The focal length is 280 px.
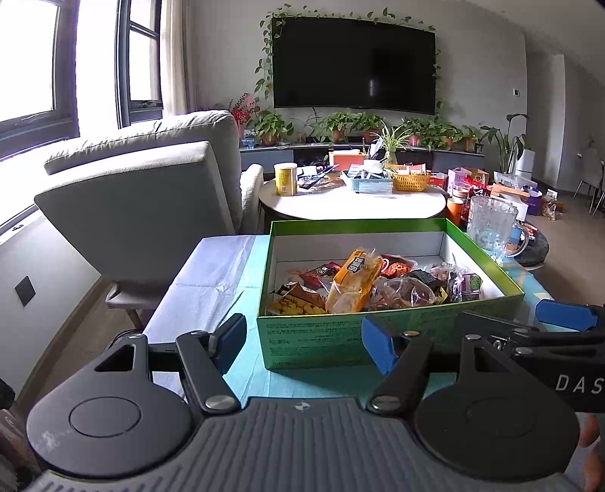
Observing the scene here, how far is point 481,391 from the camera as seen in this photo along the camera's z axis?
0.056m

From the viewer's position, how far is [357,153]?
1.334m

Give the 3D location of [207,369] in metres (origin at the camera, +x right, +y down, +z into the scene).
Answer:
(-0.028, 0.034, 0.075)

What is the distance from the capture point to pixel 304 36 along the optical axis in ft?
6.584

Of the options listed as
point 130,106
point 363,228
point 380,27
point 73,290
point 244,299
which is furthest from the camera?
point 380,27

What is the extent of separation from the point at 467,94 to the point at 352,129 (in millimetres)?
1424

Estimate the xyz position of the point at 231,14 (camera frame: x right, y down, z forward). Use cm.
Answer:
(-65.1, -220.6, 185.8)

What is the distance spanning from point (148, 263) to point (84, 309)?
64.7 centimetres

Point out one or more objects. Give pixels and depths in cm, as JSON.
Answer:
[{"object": "green box", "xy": [334, 340], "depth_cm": 23.8}, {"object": "yellow can", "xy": [285, 178], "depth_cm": 103.1}, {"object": "grey armchair", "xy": [151, 196], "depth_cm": 57.8}, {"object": "round white table", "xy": [351, 204], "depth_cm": 94.5}, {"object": "dark television", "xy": [353, 66], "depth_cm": 216.5}, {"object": "wicker basket", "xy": [410, 181], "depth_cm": 106.9}]

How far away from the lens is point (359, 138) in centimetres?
240.1

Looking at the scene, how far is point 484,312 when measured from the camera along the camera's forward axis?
0.762ft

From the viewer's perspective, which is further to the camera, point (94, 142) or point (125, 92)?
point (125, 92)

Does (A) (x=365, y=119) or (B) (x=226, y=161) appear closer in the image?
(B) (x=226, y=161)

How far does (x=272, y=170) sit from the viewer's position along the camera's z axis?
2.423 metres

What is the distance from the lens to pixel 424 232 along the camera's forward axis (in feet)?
1.362

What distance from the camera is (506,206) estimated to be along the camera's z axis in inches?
15.30

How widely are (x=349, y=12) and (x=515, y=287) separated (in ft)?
9.289

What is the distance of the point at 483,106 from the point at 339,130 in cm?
176.8
